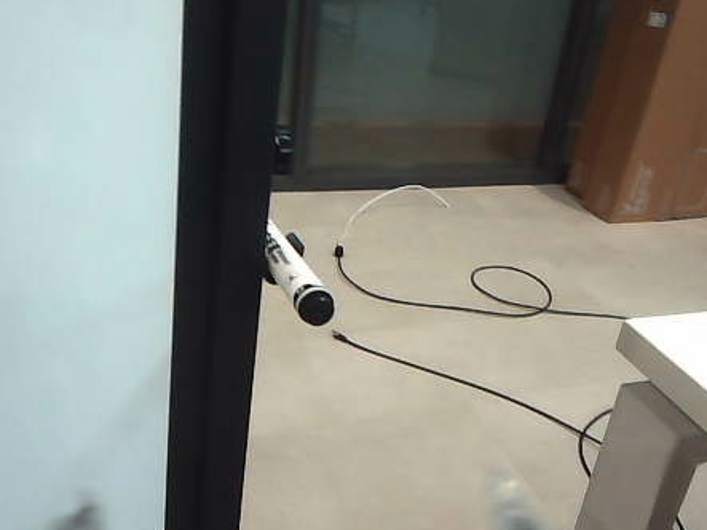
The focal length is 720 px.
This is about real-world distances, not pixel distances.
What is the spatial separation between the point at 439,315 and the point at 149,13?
1.800 meters

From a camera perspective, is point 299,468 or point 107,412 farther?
point 299,468

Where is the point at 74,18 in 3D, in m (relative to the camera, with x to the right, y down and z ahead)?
(-0.101, -0.089, 0.262)

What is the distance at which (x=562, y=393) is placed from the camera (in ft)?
5.788

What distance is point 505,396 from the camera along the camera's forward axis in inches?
67.37

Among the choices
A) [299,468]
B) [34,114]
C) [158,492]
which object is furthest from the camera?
[299,468]

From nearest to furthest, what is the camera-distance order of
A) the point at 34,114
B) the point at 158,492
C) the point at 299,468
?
the point at 34,114 < the point at 158,492 < the point at 299,468

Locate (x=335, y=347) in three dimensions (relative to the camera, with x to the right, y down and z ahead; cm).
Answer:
(-4.3, 20.2, 179.9)

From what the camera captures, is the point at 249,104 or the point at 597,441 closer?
the point at 249,104

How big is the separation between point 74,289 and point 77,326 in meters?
0.018

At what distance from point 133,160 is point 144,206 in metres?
0.021

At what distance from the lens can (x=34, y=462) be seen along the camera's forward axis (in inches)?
13.50

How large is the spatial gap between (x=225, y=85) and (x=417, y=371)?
1.523 m

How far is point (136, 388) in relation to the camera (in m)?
0.346

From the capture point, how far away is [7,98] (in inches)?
10.50

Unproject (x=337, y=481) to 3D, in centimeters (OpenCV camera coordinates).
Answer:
(-3.0, 40.8, 139.3)

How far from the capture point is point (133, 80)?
27.9 centimetres

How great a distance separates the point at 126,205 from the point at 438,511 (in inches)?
46.70

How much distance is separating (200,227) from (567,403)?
1.561m

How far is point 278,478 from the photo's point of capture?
138.0 centimetres

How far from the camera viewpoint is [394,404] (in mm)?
1628

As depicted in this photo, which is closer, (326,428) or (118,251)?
(118,251)

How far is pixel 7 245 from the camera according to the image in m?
0.292
